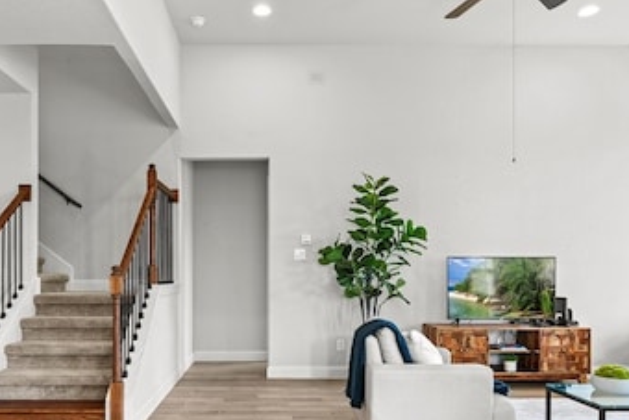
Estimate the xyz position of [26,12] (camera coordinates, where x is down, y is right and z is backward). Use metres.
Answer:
(-1.22, -1.79, -4.15)

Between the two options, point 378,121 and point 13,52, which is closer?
point 13,52

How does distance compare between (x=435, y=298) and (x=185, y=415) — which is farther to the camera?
(x=435, y=298)

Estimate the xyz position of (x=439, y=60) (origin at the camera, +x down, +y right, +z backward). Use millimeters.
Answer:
(-1635, 1361, -7742)

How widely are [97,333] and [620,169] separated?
5.90 metres

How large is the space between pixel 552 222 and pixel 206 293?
4.22 metres

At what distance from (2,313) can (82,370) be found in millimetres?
952

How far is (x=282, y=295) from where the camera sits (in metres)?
7.35

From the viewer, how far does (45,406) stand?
4.67 m

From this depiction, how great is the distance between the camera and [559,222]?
7678mm

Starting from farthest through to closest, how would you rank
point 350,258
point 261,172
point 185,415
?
point 261,172, point 350,258, point 185,415

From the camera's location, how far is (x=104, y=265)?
735 centimetres

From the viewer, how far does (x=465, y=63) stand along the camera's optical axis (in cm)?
776

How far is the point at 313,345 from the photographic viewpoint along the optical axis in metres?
7.31

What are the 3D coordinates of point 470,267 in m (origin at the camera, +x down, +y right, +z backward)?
(0.63, 1.66, -7.31)

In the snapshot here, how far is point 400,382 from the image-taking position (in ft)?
12.5

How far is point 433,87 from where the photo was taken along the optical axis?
771 cm

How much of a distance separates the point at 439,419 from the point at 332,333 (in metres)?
3.56

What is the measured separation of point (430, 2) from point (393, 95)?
1322 millimetres

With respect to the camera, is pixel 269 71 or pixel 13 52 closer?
pixel 13 52

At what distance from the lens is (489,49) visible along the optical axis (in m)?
7.81

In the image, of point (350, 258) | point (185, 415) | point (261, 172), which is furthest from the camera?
point (261, 172)

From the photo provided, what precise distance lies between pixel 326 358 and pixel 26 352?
3289mm
